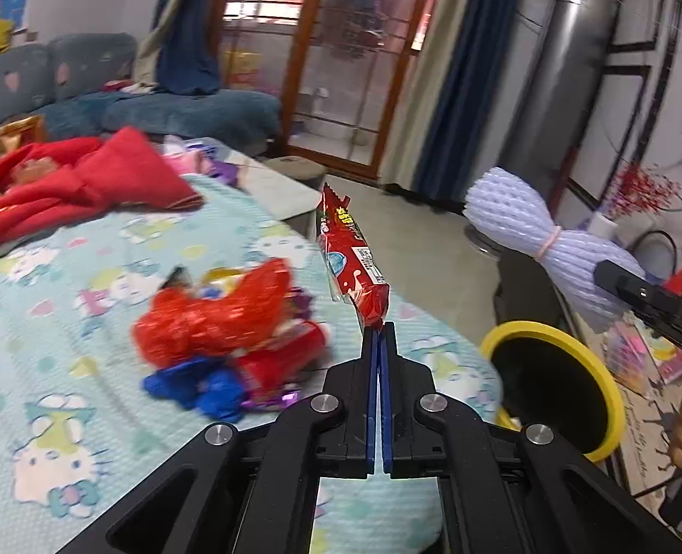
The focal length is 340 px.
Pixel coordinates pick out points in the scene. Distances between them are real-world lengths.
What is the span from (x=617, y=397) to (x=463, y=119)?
181.8 cm

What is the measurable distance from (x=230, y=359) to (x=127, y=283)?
7.60 inches

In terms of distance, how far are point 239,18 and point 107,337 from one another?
9.145 feet

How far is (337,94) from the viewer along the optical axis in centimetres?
222.7

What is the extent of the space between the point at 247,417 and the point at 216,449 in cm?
20.2

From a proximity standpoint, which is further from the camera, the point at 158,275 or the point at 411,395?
the point at 158,275

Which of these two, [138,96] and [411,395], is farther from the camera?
[138,96]

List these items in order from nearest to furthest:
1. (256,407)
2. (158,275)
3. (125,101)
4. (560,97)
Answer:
(256,407), (158,275), (560,97), (125,101)

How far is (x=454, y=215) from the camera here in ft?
7.182

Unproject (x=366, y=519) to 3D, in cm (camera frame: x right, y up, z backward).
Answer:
(1.3, -17.1, -19.1)

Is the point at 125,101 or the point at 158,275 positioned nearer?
the point at 158,275

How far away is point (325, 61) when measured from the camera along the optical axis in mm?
2106

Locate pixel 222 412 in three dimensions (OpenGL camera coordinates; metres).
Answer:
(-0.094, -0.106, -0.236)

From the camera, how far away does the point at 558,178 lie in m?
1.587

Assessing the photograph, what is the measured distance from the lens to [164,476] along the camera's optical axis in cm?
5.5

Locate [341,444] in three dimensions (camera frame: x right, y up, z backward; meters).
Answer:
(-0.001, -0.039, -0.071)

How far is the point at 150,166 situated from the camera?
439mm

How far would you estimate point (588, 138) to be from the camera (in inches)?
54.92

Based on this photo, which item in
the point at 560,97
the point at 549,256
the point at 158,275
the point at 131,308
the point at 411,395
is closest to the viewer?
the point at 411,395

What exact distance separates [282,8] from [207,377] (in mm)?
2703

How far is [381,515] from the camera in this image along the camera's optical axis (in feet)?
0.641

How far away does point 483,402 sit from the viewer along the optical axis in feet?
0.964

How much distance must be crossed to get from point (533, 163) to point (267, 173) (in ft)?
4.568
